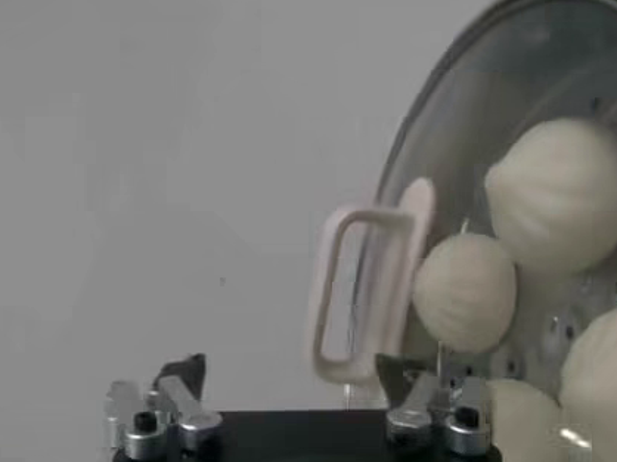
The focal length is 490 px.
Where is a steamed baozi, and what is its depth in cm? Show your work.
Location: (561, 186)
Edge pixels: (514, 144), (615, 245)
Span in the image = sqrt((615 - 514)**2 + (245 - 144)**2) = 143 px
Physical span ~ 6.7 cm
Distance from the camera = focal length * physical span / span in the image = 490 * 6.7 / 143 = 23.0 cm
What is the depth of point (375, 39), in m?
0.50
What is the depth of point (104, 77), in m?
0.49
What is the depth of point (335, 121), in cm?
51.4
